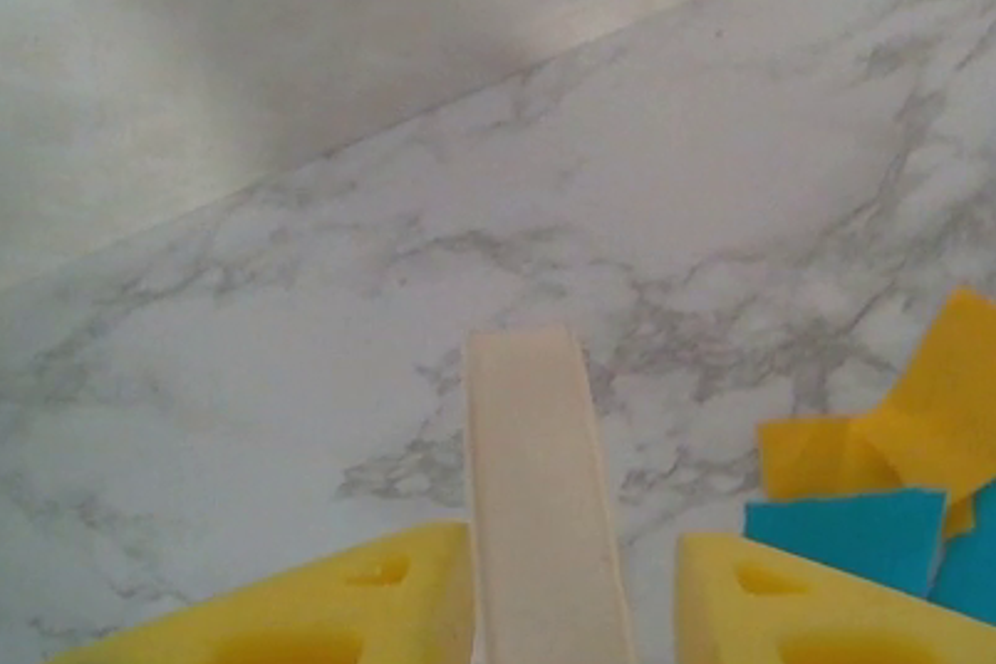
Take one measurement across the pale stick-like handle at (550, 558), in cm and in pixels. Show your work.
Real size ≈ 1.3 cm
Endpoints: (477, 568), (617, 550)
Size in pixels = √((617 - 477)² + (568 - 550)²) = 141 px
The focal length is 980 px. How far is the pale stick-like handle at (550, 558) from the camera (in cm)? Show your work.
Depth = focal length × real size / size in pixels = 980 × 1.3 / 141 = 9.0 cm
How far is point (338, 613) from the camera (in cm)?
7.2
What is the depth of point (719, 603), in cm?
7.3
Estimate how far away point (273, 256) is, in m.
0.452
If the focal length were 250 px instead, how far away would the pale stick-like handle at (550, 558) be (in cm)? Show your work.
Depth = focal length × real size / size in pixels = 250 × 1.3 / 141 = 2.3 cm
